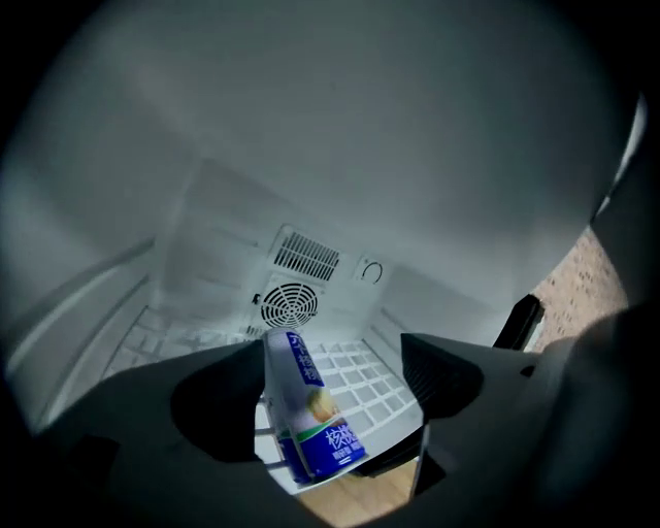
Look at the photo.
The depth of the spot at (x=270, y=259) is 20 centimeters.
Looking through the camera, the spot at (x=221, y=332) is about 17 centimeters away.
The spot at (x=221, y=332) lies at a distance from the spot at (x=270, y=259) of about 12 centimeters.
Judging by eye, the spot at (x=226, y=327) is 18 centimeters from the camera.
Of the two, the spot at (x=250, y=219) and the spot at (x=293, y=293), the one nearest the camera is the spot at (x=250, y=219).
The z-distance from the camera to the spot at (x=283, y=302) is 22 centimeters.
The spot at (x=318, y=266) appears at a camera distance of 24 centimeters.
